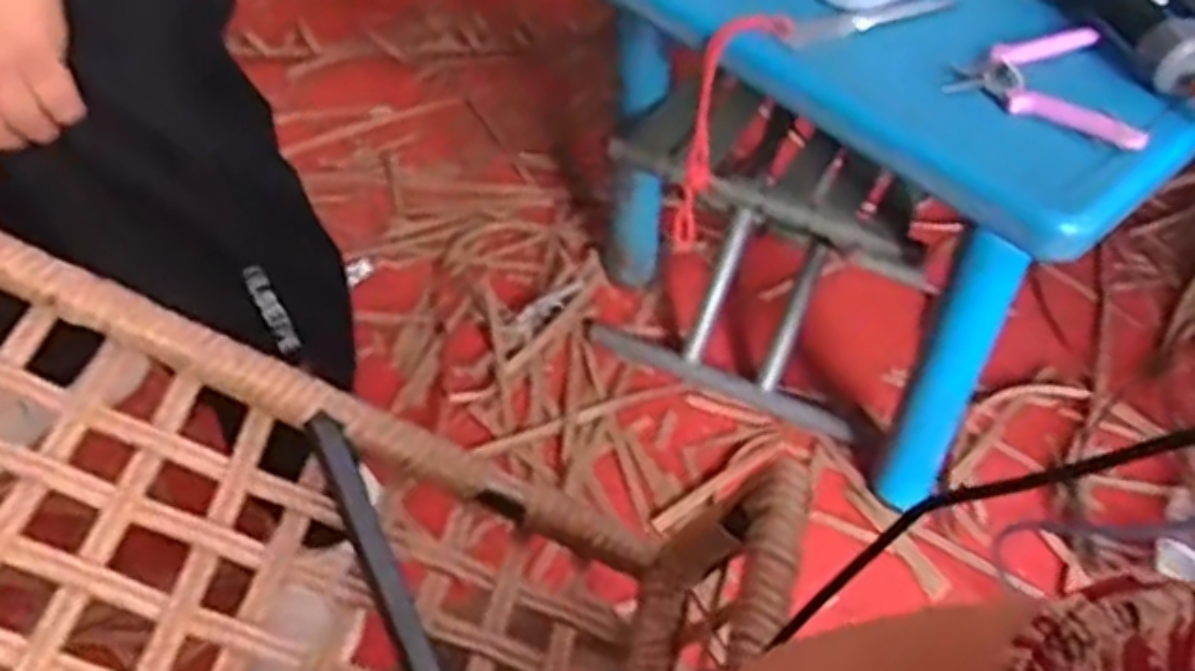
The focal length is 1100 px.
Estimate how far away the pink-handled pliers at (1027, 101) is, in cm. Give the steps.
Edges: (948, 84), (1146, 147)
Actual size across the view: about 17.5 cm
Size in pixels = sqrt((1146 - 948)^2 + (147 - 84)^2) = 208 px
Depth = focal length * actual size / size in pixels = 1100 * 17.5 / 208 = 92.5 cm
